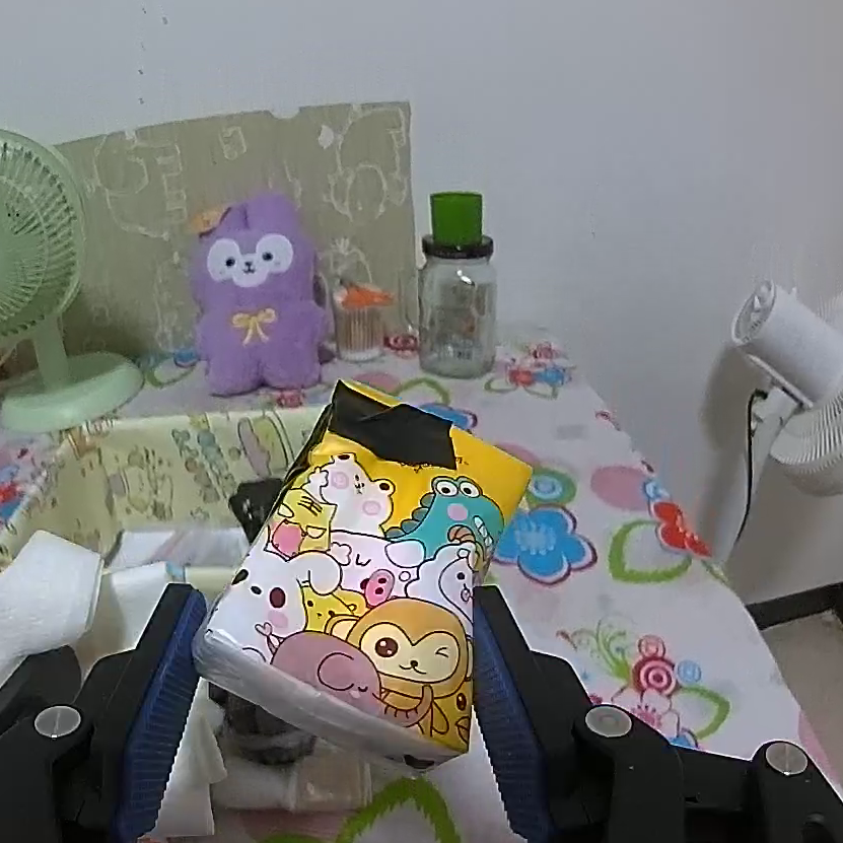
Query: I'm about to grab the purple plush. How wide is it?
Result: 12.6 cm.
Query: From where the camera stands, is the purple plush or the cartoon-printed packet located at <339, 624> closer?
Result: The cartoon-printed packet.
